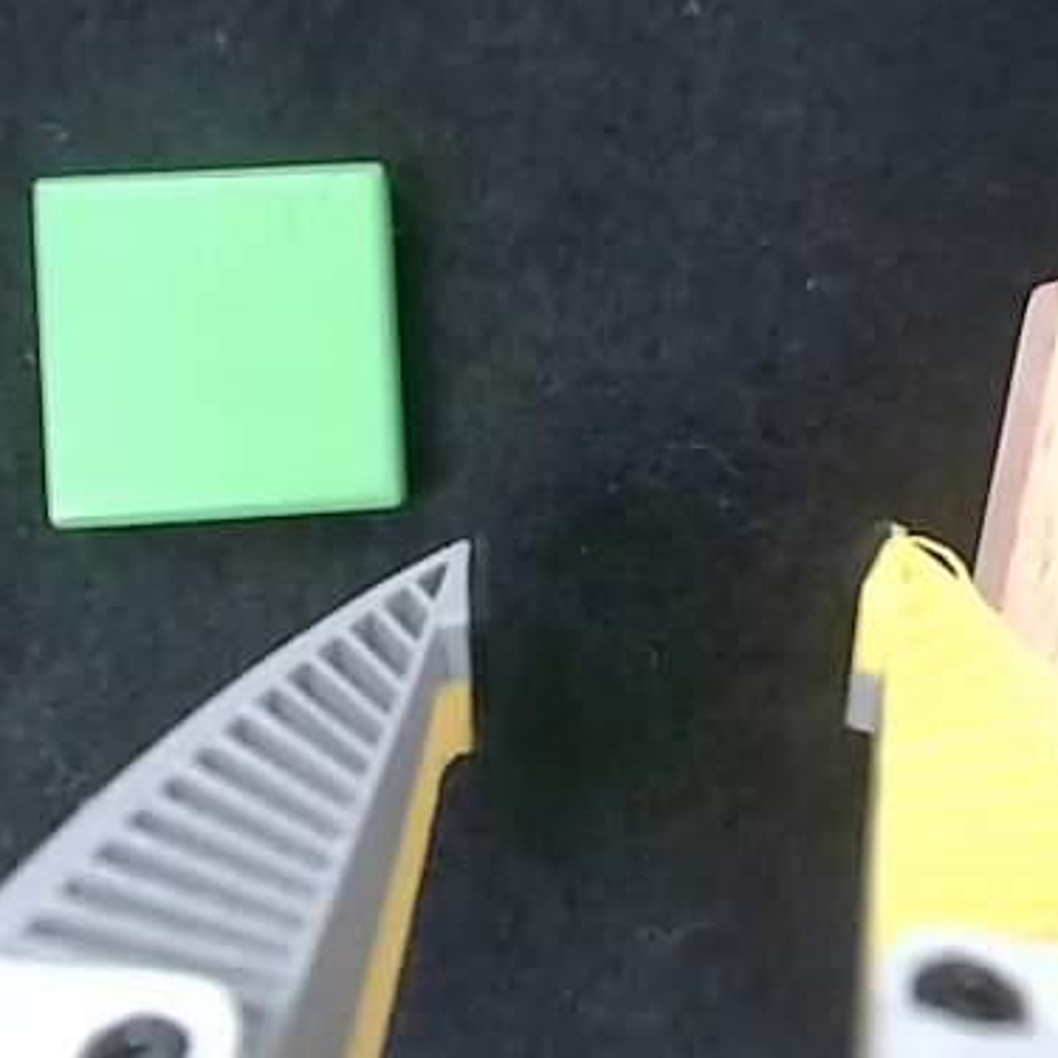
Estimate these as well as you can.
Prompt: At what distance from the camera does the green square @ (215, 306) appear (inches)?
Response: roughly 5.1 in

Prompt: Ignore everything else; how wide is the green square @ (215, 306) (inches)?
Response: roughly 1.4 in

